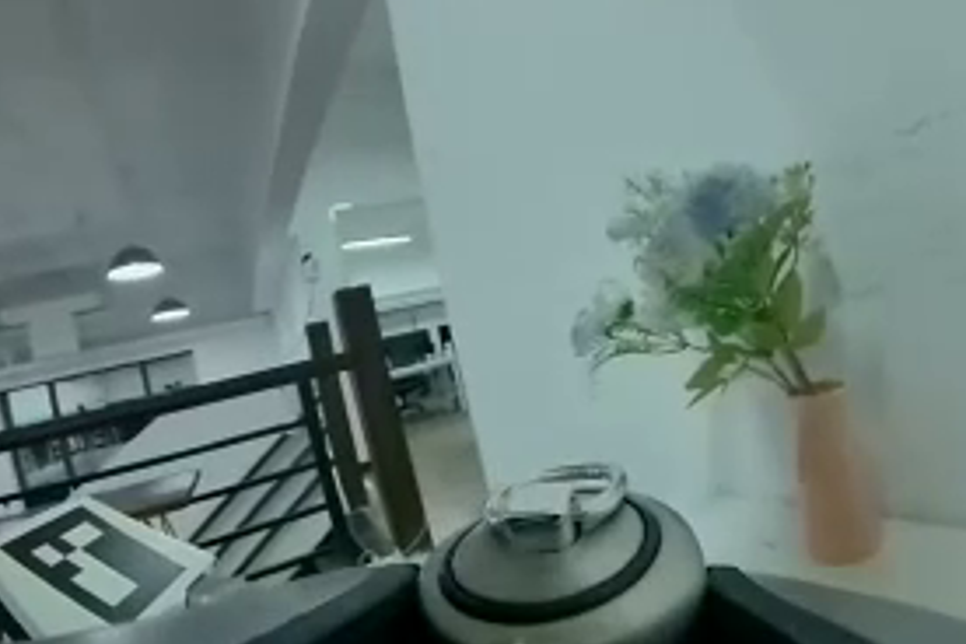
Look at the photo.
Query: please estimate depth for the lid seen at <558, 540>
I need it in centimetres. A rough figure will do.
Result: 8 centimetres
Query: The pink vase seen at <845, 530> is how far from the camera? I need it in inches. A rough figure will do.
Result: 13 inches
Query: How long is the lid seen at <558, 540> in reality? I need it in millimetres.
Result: 39 millimetres
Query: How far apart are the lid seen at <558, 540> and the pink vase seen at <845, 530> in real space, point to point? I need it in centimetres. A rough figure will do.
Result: 35 centimetres
